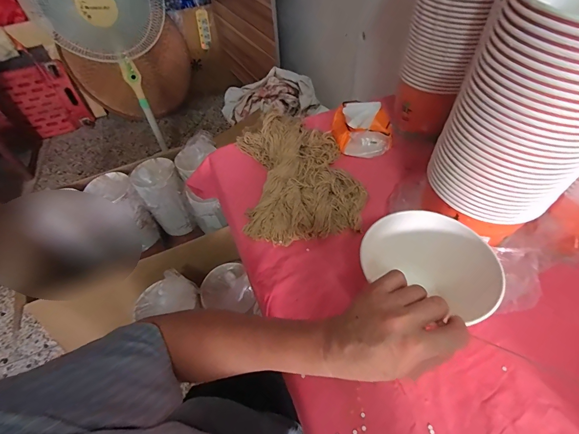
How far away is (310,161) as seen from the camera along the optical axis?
62.8cm

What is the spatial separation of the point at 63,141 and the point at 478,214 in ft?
8.387

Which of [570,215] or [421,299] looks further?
[570,215]

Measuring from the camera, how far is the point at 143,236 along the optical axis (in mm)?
1311

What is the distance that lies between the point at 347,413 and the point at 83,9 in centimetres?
137.2

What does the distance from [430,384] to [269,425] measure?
332 millimetres

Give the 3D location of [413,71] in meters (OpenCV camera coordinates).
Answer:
(0.247, -0.290, 0.614)

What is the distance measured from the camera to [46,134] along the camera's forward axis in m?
2.123

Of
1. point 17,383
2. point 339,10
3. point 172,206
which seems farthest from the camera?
point 172,206

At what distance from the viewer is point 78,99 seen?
213.8 cm

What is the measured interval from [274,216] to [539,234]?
0.426 metres

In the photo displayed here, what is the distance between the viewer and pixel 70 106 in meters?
2.141

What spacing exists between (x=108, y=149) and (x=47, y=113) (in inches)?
19.30

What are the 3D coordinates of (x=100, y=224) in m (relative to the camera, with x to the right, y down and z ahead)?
(-0.725, 0.027, 1.177)

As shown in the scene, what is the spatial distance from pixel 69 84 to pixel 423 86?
2310mm

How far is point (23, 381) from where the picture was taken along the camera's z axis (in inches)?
9.82

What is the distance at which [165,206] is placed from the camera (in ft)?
4.036

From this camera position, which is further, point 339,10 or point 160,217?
point 160,217

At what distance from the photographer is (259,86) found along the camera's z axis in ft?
4.181

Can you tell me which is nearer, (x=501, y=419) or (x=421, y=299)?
(x=421, y=299)

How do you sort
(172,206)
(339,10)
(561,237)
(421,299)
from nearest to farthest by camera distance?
(421,299) → (561,237) → (339,10) → (172,206)

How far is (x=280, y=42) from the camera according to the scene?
54.30 inches

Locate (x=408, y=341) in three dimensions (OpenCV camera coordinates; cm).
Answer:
(10.9, 11.4, 28.2)
